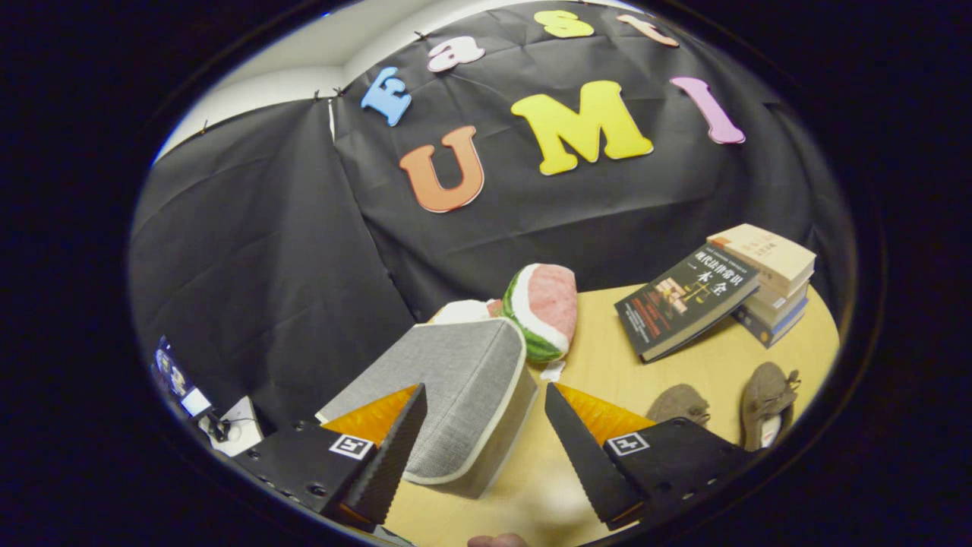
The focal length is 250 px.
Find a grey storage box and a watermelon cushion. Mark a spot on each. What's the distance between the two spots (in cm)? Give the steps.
Grey storage box: pixel (456, 395), depth ≈ 21.9 cm
Watermelon cushion: pixel (543, 308), depth ≈ 43.8 cm
Offset across the image ≈ 14.8 cm
Depth offset = 43.8 - 21.9 = 21.9 cm
Straight-line distance = √(offset across the image² + depth offset²) = √(14.8² + 21.9²) = 26.4 cm
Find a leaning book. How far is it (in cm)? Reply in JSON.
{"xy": [683, 300], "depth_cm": 34.2}
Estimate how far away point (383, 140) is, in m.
0.81
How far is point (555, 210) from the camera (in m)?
0.69
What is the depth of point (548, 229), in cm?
72.3
